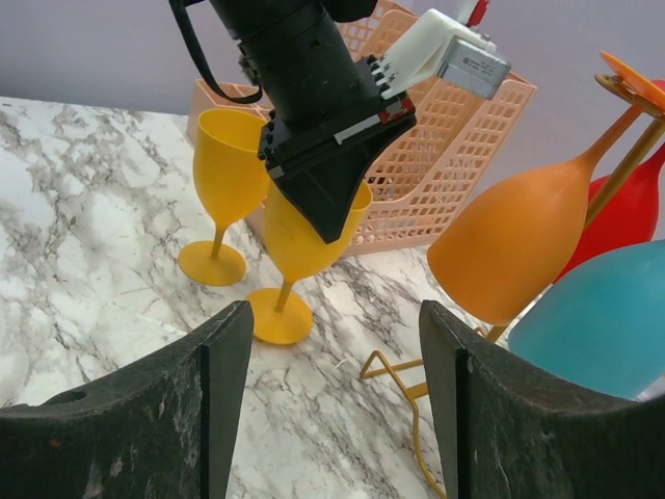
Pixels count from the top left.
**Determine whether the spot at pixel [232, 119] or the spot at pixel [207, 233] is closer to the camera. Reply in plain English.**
Weighing the spot at pixel [232, 119] against the spot at pixel [207, 233] for camera distance, the nearer is the spot at pixel [232, 119].

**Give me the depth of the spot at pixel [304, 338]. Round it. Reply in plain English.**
The spot at pixel [304, 338] is at a depth of 0.48m.

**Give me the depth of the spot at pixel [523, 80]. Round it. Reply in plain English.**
The estimated depth of the spot at pixel [523, 80] from the camera is 0.59m.

